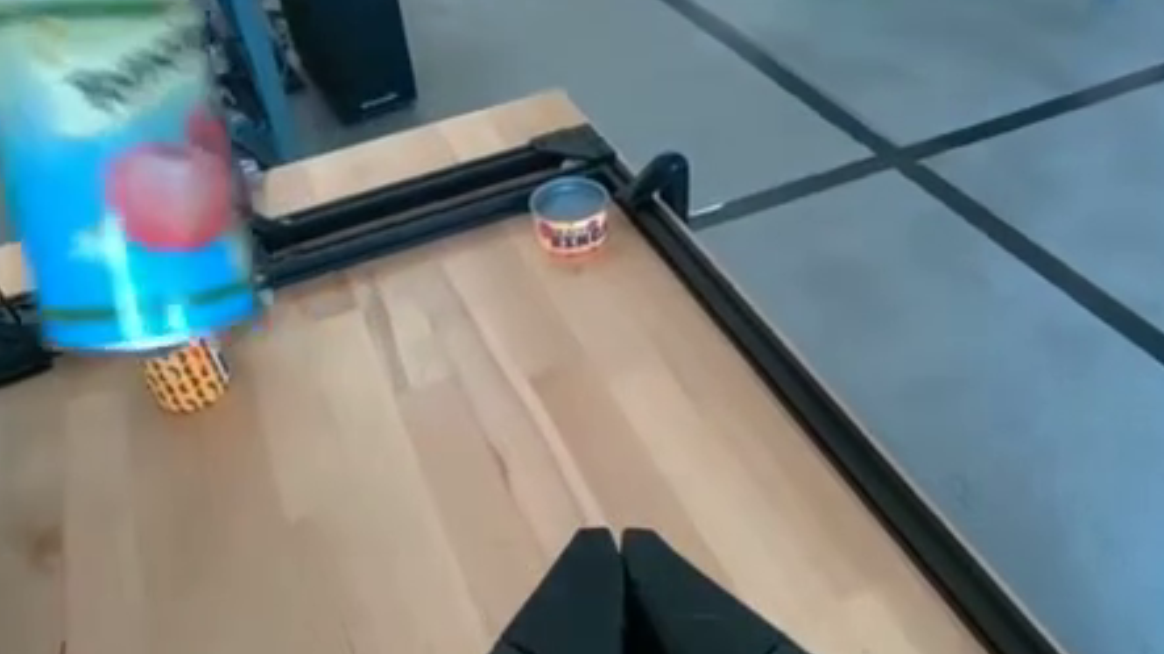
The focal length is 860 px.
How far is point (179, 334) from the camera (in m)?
0.26
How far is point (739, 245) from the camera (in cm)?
206.6
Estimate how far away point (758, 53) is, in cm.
272.0
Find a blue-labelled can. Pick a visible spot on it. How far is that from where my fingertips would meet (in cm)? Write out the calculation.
Where the fingertips would meet: pixel (611, 577), depth ≈ 10.9 cm
Blue-labelled can: pixel (85, 45), depth ≈ 22.9 cm
Forward = object depth - fingertip depth = 22.9 - 10.9 = 12.0 cm
Right of the fingertips ≈ -13.1 cm
Down from the fingertips ≈ -12.3 cm
Total distance = √(forward² + right² + down²) = √(12.0² + (-13.1)² + (-12.3)²) = 21.6 cm
